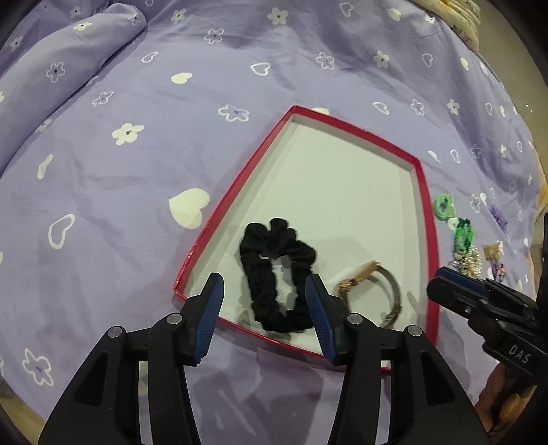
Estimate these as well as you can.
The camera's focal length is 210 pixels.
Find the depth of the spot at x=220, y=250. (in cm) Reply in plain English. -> The spot at x=220, y=250 appears at a camera distance of 16.8 cm.
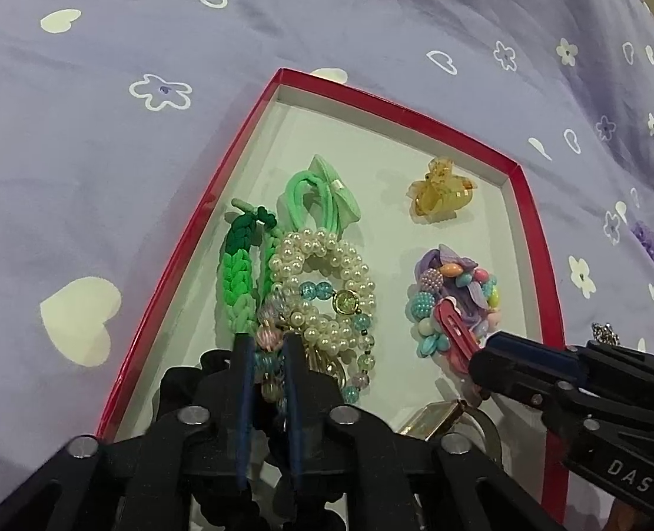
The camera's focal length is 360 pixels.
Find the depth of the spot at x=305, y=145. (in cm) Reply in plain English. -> The spot at x=305, y=145 appears at a camera distance of 23.4 cm.
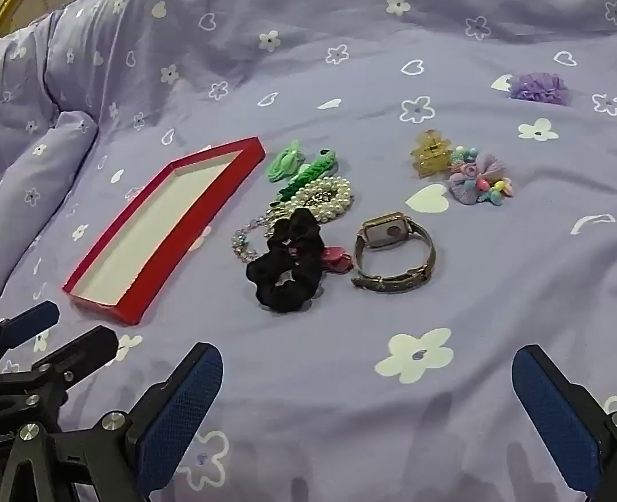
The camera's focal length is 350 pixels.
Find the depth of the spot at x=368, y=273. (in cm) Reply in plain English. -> The spot at x=368, y=273 appears at a camera distance of 24.6 cm.
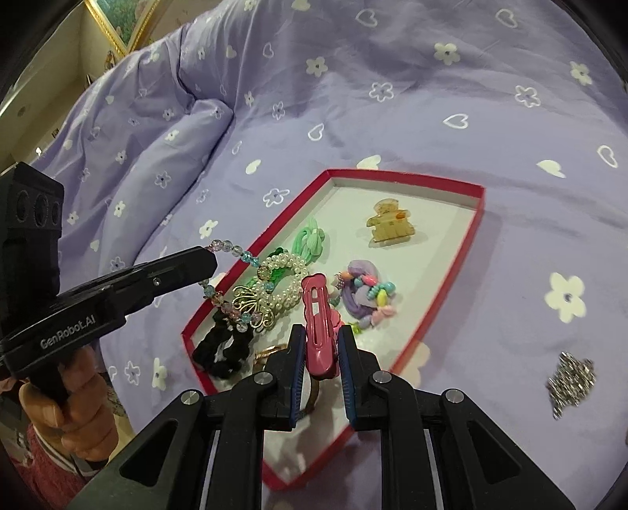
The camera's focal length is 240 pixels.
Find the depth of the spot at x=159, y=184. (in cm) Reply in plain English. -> The spot at x=159, y=184 appears at a camera distance of 49.2 cm.
